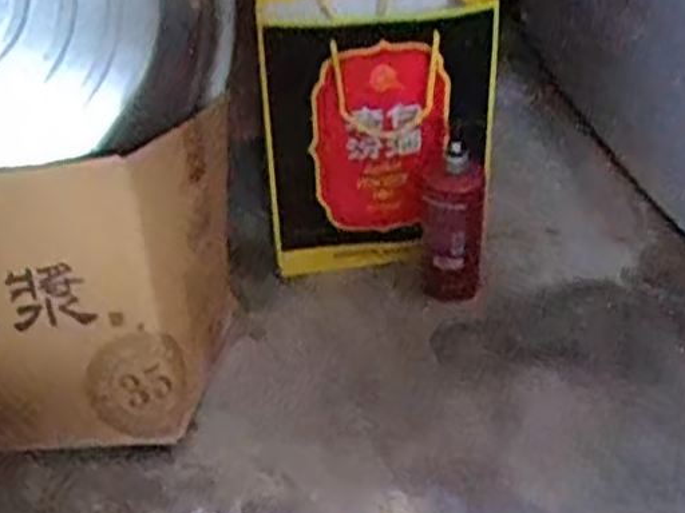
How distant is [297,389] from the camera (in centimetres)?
92.4

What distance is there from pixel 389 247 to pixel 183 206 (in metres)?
0.28

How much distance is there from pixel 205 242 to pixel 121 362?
168mm

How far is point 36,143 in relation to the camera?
2.623ft

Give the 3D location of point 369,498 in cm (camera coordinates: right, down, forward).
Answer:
(2.5, 21.7, 79.0)

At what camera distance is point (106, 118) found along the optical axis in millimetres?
785

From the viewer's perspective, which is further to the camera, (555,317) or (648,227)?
(648,227)

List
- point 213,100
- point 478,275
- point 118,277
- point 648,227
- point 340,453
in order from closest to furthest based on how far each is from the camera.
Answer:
1. point 118,277
2. point 340,453
3. point 213,100
4. point 478,275
5. point 648,227

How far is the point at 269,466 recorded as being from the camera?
823 millimetres

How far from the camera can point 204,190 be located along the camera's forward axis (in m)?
0.88

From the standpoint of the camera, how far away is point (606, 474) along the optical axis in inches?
31.21

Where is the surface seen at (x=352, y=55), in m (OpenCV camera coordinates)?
(0.010, -0.206, 0.903)

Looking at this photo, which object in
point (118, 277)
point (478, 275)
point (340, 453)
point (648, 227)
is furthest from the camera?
point (648, 227)

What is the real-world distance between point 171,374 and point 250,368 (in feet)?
0.46

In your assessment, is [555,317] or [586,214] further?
[586,214]

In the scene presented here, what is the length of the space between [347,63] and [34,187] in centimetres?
34.8

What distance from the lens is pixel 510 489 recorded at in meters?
0.78

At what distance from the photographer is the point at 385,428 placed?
852mm

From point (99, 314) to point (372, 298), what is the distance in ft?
1.13

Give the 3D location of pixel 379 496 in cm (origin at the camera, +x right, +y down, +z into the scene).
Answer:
(3.3, 21.4, 79.0)

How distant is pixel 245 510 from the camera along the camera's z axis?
0.79 metres

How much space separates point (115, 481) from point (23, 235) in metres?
0.24

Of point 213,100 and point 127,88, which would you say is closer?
point 127,88
